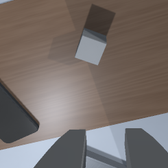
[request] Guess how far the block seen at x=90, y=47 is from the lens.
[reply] I'd say 26.9 cm.
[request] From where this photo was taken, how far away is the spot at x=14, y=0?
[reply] Its depth is about 27.8 cm.
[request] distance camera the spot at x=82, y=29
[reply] It's 29.0 cm away.
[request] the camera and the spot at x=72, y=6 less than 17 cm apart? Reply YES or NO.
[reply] NO
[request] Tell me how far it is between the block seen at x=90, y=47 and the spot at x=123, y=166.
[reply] Roughly 27.1 cm.
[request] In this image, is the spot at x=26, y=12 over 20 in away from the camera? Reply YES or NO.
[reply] NO
